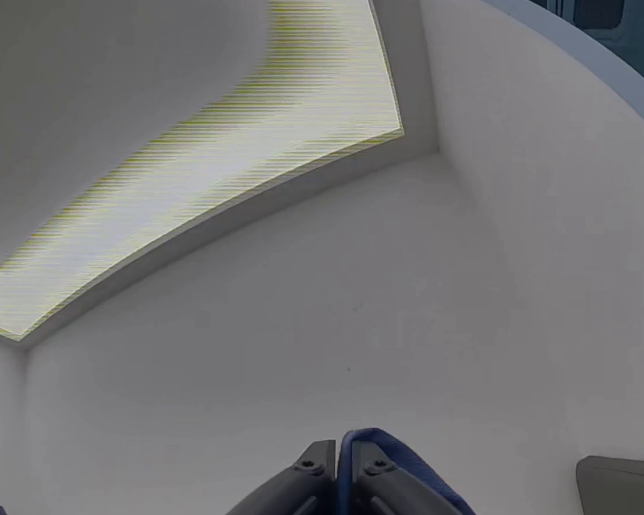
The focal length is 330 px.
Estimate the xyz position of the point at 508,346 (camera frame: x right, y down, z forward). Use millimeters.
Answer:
(630, 284, 976)

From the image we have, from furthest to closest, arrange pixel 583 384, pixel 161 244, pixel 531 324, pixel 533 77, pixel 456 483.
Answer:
pixel 161 244 > pixel 531 324 > pixel 456 483 > pixel 583 384 > pixel 533 77

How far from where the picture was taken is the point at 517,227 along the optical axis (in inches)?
35.67

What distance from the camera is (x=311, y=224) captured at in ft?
4.998

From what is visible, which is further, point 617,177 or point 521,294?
point 521,294

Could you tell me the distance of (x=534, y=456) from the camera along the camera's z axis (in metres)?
0.771

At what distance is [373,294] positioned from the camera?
48.99 inches

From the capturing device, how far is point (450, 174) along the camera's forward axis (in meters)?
1.426

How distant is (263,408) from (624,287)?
1189 millimetres

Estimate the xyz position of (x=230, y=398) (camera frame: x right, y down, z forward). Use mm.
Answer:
(-380, 556, 1230)

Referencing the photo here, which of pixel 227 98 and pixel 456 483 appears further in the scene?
pixel 227 98

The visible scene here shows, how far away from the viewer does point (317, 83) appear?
1213 mm

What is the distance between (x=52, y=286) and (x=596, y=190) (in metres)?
2.637

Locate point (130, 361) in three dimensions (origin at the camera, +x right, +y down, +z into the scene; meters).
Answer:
(-1.023, 0.510, 1.520)

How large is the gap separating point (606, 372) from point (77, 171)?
1.975m

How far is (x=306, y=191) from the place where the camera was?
5.190ft

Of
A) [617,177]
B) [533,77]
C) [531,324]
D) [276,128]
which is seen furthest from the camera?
[276,128]

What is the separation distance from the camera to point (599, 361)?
577mm

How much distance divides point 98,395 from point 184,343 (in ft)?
2.364

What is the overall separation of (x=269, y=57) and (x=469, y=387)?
134.3 centimetres

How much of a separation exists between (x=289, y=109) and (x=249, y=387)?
3.680ft

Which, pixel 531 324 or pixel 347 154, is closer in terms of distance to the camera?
pixel 531 324

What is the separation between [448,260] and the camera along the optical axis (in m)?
1.210
